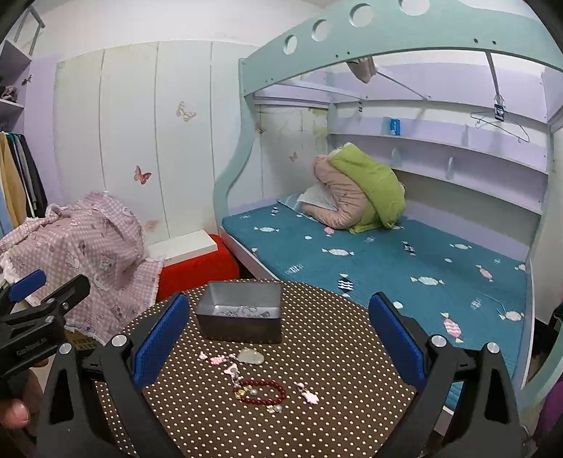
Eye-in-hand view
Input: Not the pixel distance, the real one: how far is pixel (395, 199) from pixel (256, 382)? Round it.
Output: About 1.4 meters
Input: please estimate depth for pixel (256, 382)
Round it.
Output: About 0.3 meters
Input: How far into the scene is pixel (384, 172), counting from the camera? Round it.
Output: About 1.3 meters
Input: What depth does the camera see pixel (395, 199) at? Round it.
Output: About 1.3 meters
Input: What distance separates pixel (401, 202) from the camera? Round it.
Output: About 1.3 meters
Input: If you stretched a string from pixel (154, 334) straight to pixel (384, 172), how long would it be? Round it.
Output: About 1.5 meters
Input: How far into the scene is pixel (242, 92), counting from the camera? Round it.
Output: About 1.4 meters
